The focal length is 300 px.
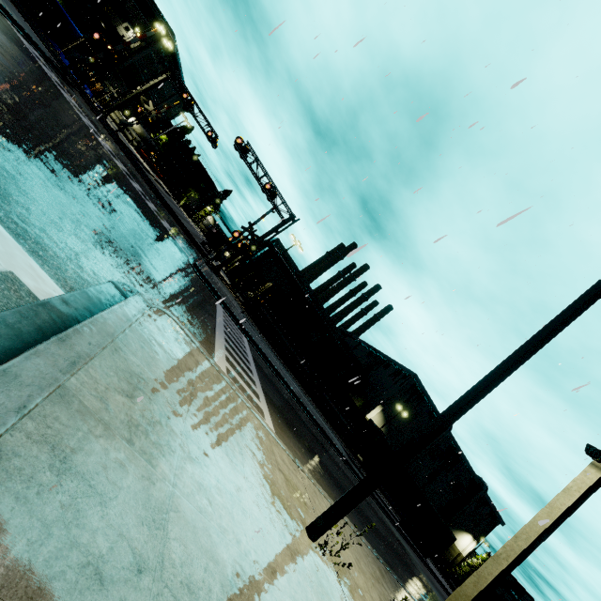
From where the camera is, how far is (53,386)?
2141 mm

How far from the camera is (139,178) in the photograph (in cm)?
2423

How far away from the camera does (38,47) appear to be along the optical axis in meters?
18.0

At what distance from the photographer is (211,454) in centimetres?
369

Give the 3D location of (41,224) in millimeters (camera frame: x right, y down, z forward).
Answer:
(-3656, -1068, 4246)

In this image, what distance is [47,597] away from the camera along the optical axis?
1.35 meters

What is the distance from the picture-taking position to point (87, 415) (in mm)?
2283

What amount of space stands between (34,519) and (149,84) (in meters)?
39.8

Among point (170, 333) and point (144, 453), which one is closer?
point (144, 453)

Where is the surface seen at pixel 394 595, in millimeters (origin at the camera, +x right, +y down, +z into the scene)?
(2351, 7356, 7484)

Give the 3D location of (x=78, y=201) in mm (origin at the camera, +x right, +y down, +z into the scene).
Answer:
(-4740, -2115, 6414)

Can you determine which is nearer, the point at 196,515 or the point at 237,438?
the point at 196,515

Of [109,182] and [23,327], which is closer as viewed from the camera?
[23,327]

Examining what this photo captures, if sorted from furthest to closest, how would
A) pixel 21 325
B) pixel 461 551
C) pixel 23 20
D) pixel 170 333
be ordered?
pixel 461 551, pixel 23 20, pixel 170 333, pixel 21 325

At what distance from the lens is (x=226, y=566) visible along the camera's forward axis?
2578 millimetres

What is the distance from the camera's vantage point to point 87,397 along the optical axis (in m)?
2.41

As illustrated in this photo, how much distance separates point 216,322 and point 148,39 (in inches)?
2099

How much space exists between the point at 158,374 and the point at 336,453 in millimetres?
20842

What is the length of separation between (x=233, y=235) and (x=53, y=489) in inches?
955

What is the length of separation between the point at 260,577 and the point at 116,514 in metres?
1.80

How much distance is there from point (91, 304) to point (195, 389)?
185 cm

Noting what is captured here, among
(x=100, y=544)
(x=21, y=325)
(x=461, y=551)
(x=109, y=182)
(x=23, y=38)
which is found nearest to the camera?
(x=100, y=544)

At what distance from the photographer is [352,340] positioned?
7269 centimetres
